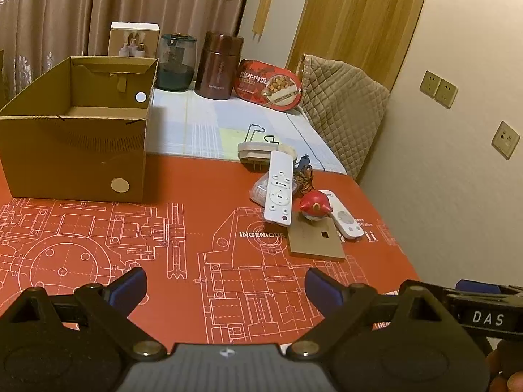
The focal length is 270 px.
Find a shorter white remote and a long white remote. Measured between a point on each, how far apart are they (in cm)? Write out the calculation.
Shorter white remote: pixel (349, 227), depth ~ 40.4 cm
Long white remote: pixel (279, 192), depth ~ 39.0 cm
Gap in the image plane ~ 13.4 cm
Depth gap = 40.4 - 39.0 = 1.4 cm
Total distance = sqrt(gap in the image plane**2 + depth gap**2) = sqrt(13.4**2 + 1.4**2) = 13.5 cm
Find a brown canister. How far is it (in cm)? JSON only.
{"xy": [220, 53], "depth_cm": 65.4}
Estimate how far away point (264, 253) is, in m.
0.350
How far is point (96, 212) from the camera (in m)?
0.335
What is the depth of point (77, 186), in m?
0.325
